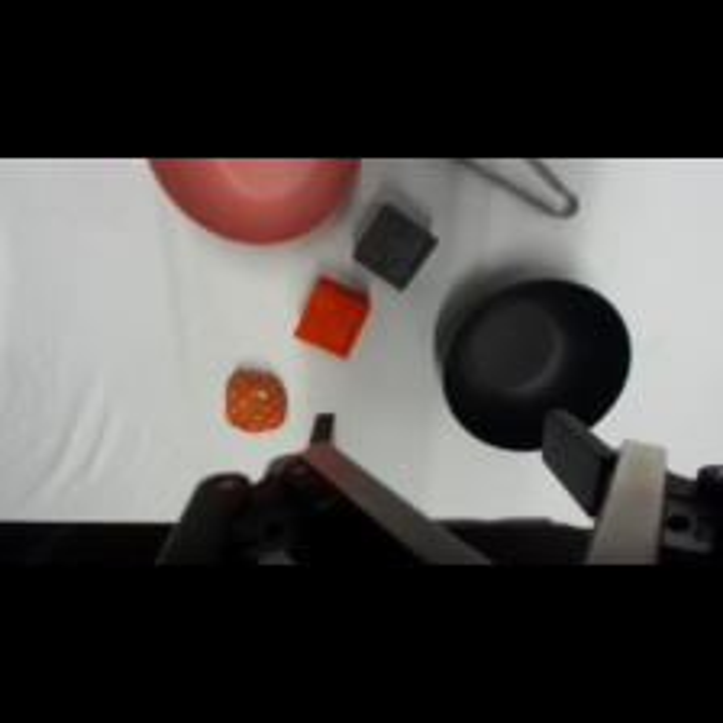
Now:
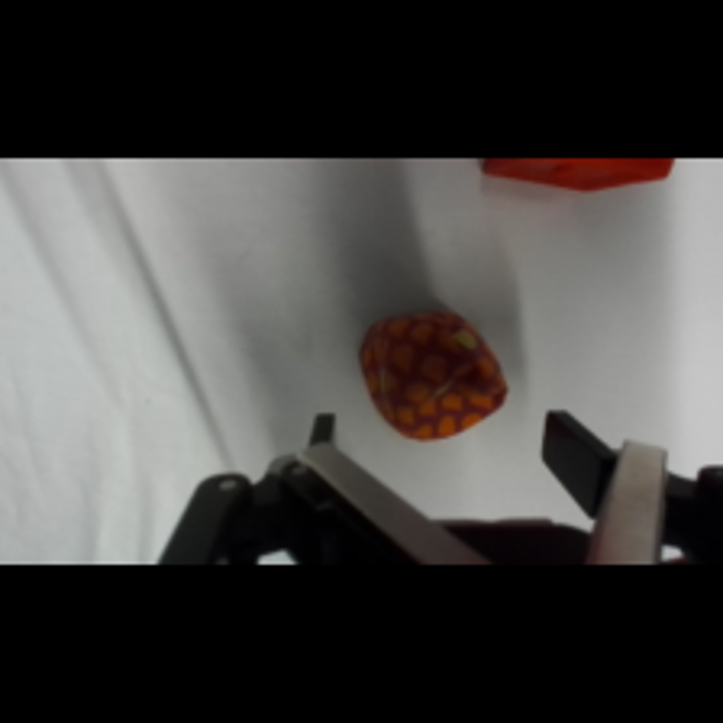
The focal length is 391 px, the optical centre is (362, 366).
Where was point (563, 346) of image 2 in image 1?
[324, 406]
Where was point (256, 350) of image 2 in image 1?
[176, 367]
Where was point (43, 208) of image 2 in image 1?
[91, 278]
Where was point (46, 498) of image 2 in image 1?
[49, 407]
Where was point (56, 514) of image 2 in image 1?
[51, 416]
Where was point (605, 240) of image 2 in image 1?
[348, 366]
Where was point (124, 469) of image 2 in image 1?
[94, 403]
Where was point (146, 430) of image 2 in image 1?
[111, 388]
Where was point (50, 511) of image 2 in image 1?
[48, 413]
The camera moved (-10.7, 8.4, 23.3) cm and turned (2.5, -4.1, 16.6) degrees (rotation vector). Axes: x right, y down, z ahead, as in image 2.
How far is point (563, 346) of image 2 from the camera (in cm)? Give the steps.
In image 1: (324, 406)
Lens distortion: small
Corrected for the turn = (324, 406) rotated by (-2.5, 4.1, -16.6) degrees = (367, 428)
Shift in x = 367 - 563 = -196 px
Pixels from centre = 367 - 362 = 5 px
Depth = (focal length · move right - pixels from centre · move ahead) / shift = (391 · (-10.7) - 5 · 23.3) / (-196) = (-4183.7 - 116.5) / (-196) = -4300.2 / (-196) = 21.9 cm
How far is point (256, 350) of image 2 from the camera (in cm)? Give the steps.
In image 1: (176, 367)
Lens distortion: small
Corrected for the turn = (176, 367) rotated by (-2.5, 4.1, -16.6) degrees = (218, 431)
Shift in y = 431 - 350 = 81 px
Pixels from centre = 431 - 366 = 65 px
Depth = (focal length · move down - pixels from centre · move ahead) / shift = (391 · 8.4 - 65 · 23.3) / 81 = (3284.4 - 1514.5) / 81 = 1769.9 / 81 = 21.9 cm
